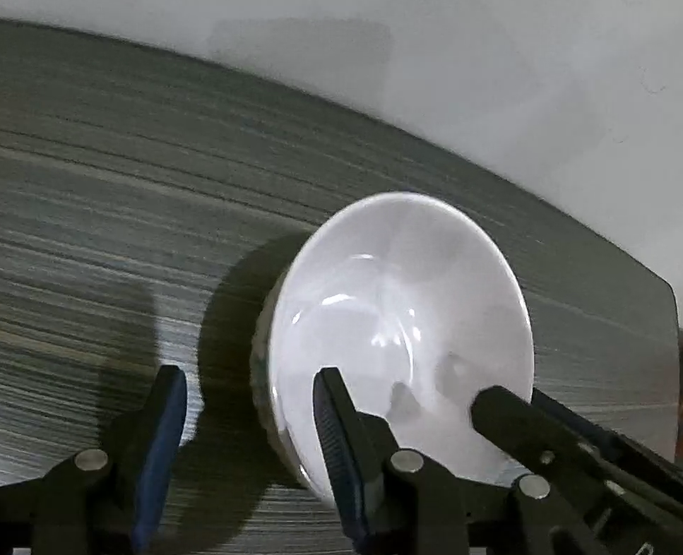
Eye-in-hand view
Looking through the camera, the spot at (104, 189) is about 0.149 m away.
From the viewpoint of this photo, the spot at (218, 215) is 0.170 m away.
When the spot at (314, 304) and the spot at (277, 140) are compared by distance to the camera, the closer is the spot at (314, 304).
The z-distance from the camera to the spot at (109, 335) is 0.140 m.
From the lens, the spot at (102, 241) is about 0.145 m away.
